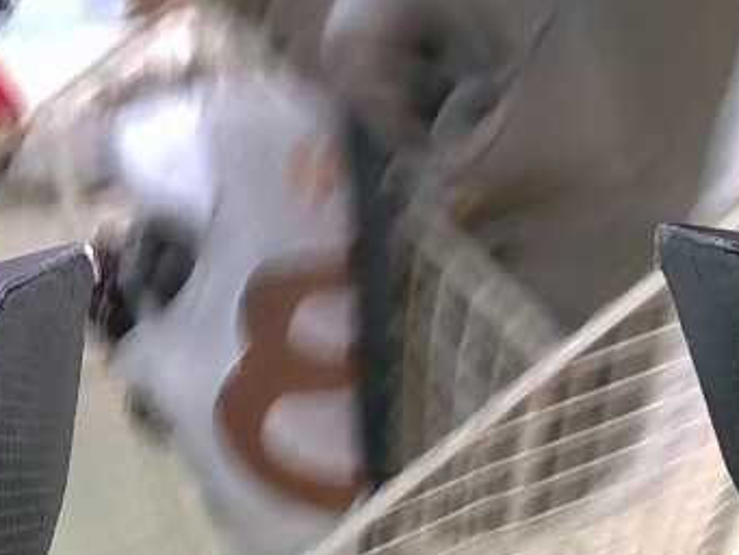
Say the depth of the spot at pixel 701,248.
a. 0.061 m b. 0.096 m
b

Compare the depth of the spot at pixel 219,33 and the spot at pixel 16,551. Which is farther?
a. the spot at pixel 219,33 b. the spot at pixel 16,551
a

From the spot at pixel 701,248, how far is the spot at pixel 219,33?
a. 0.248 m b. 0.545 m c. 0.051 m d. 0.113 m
a

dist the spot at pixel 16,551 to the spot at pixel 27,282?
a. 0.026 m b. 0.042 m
a

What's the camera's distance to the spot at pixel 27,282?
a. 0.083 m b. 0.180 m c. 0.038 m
a

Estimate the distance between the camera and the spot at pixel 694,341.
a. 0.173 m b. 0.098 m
b

